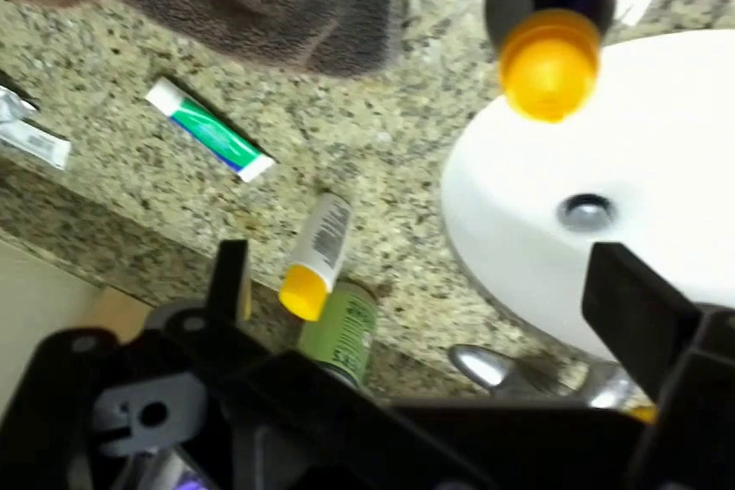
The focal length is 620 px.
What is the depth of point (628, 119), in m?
0.43
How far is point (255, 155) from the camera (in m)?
0.53
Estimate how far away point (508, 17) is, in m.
0.24
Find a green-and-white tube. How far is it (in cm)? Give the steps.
Position in the image: (168, 98)
Endpoints: (152, 89), (261, 172)
Size in pixels = √((261 - 152)² + (172 - 89)²) = 137 px
Real size ≈ 11.5 cm
Distance from the camera = focal length × real size / size in pixels = 620 × 11.5 / 137 = 52.0 cm
